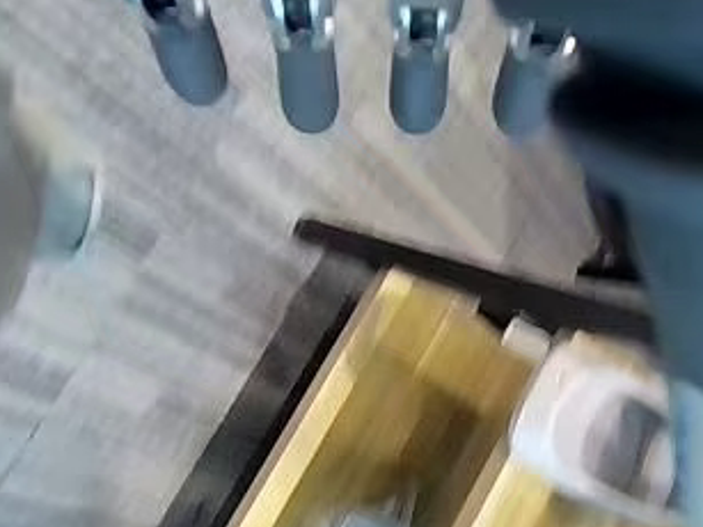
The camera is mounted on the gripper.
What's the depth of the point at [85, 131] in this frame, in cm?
54 cm
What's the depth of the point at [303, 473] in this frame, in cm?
59 cm
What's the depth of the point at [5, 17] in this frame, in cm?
50 cm
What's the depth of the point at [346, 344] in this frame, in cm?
59 cm
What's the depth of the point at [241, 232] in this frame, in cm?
64 cm
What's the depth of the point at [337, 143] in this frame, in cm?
69 cm
